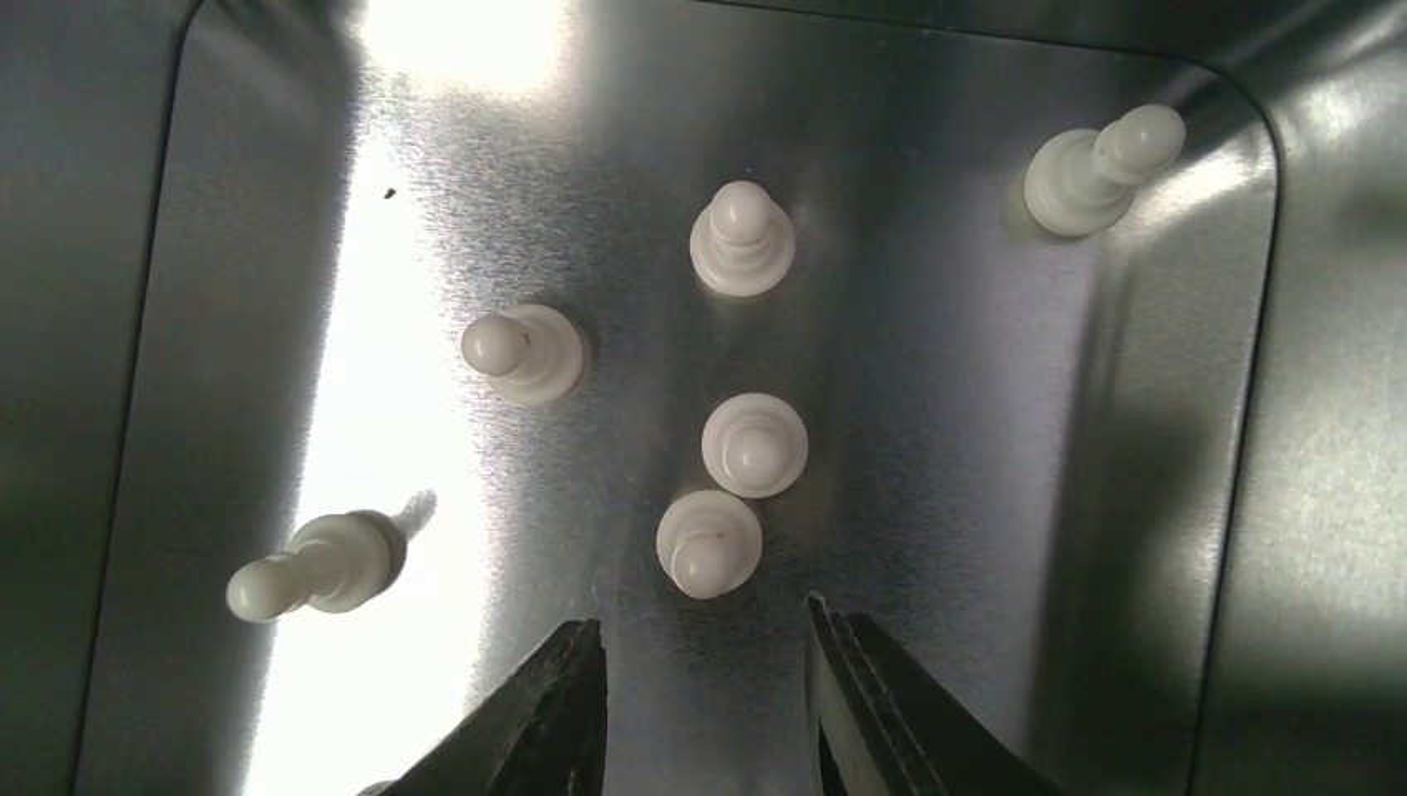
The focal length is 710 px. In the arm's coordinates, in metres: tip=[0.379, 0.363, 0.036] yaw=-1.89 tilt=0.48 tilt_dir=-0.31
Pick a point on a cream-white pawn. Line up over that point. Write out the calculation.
Cream-white pawn: at (525, 347)
Spot straight below the gripper: (723, 621)
Offset right in the image ~ -0.026 m
Offset up in the image ~ 0.042 m
Image right, in the arm's axes = (cos(yaw), sin(yaw)) = (cos(-1.89), sin(-1.89)) = (-0.314, -0.949)
Image up, in the arm's axes = (-sin(yaw), cos(yaw)) = (0.949, -0.314)
Move = offset right * image right + offset up * image up = -0.026 * (-0.314, -0.949) + 0.042 * (0.949, -0.314) = (0.048, 0.011) m
Target = tip + move = (0.379, 0.363) + (0.048, 0.011) = (0.427, 0.374) m
Distance to move = sqrt(0.048**2 + 0.011**2) = 0.049 m
Lined up before moving (within 0.02 m)? 0.049 >= 0.02, so no
